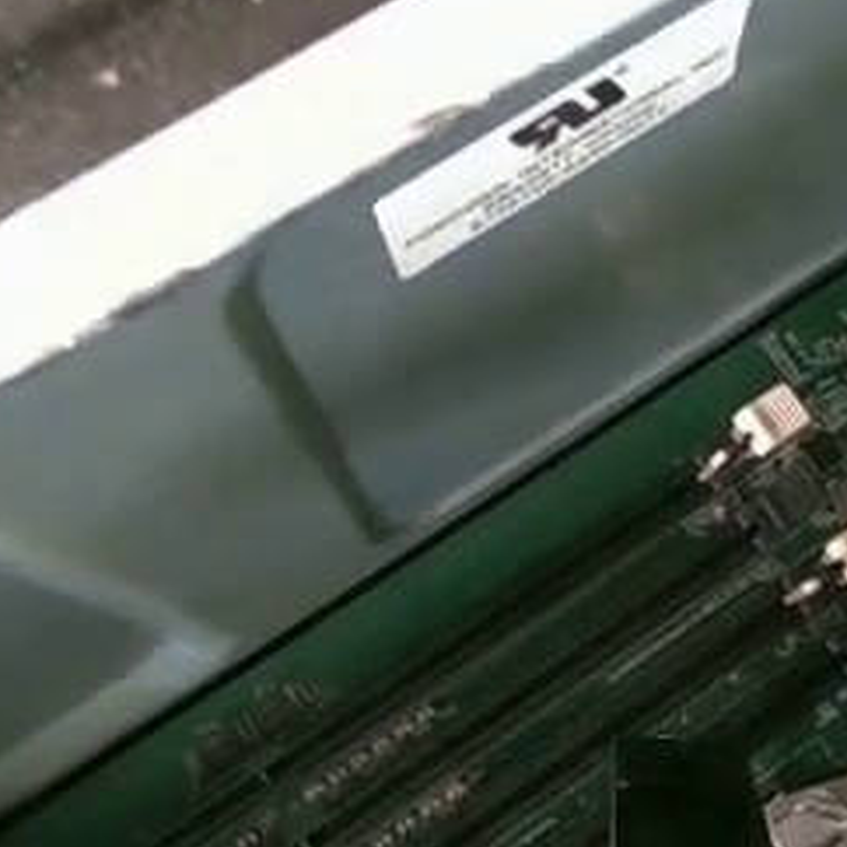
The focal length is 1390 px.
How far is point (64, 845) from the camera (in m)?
0.176
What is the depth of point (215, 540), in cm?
13.1
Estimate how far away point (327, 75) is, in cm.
5.2
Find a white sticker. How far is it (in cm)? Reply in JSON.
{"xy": [659, 75], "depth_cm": 9.8}
